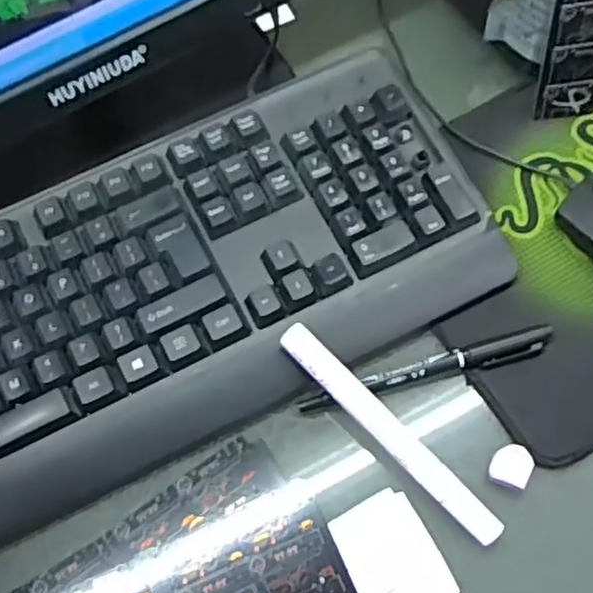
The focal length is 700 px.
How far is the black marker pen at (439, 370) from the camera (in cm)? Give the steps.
Edges: (296, 406), (552, 337)
Real size parallel to the image plane ≈ 14.0 cm
Size in the image = √((552 − 296)² + (406 − 337)²) = 265 px
Distance from the camera = focal length × real size / size in the image = 700 × 14.0 / 265 = 37.0 cm
